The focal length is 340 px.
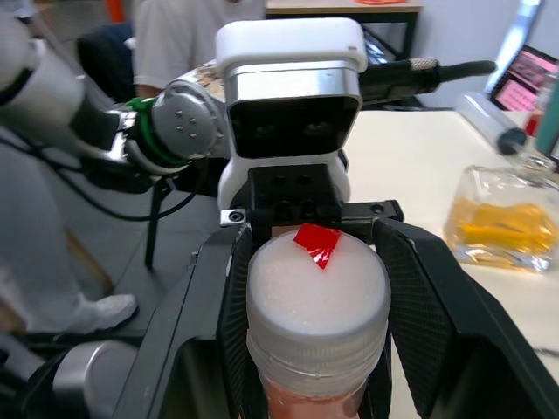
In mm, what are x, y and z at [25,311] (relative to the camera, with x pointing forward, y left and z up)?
(900, 671, -275)

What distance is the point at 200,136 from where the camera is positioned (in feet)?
0.82

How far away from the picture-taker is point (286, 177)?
135mm

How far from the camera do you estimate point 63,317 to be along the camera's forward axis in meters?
0.95

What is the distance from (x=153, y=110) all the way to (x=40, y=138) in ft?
0.35

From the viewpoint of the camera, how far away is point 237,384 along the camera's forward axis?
69 mm

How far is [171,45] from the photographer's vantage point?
83.5 cm

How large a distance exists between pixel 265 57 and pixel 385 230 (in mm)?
60

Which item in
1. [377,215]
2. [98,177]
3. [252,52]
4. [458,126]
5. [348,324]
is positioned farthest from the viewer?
[458,126]

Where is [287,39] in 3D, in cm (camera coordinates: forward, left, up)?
(9.9, -0.3, 4.8)

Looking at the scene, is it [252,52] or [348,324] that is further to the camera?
[252,52]

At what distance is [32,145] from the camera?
0.29 metres

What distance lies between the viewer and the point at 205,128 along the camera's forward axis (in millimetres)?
246

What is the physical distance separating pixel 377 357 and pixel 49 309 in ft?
3.53

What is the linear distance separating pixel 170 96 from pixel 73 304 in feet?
3.12

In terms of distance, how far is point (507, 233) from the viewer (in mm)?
325

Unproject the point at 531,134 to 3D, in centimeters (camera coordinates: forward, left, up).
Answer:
(54.4, -40.6, 11.7)

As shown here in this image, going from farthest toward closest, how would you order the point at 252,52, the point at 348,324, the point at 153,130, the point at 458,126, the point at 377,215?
the point at 458,126
the point at 153,130
the point at 377,215
the point at 252,52
the point at 348,324

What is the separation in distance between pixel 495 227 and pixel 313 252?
30.9 centimetres

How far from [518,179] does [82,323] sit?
3.662ft

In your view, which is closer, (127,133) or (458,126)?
(127,133)

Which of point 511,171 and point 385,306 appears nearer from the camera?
point 385,306

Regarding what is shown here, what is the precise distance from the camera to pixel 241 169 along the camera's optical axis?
14.1 centimetres
